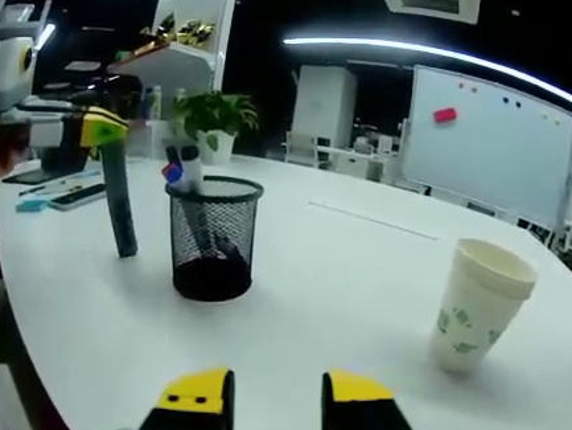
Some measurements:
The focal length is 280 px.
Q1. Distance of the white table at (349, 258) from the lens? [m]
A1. 0.363 m

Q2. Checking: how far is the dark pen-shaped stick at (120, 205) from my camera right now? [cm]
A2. 25.7 cm

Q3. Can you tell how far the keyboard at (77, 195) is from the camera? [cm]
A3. 46.1 cm

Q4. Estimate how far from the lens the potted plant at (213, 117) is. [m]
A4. 0.979 m

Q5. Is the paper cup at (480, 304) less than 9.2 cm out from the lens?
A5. no

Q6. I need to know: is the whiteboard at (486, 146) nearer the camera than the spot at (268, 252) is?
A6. no

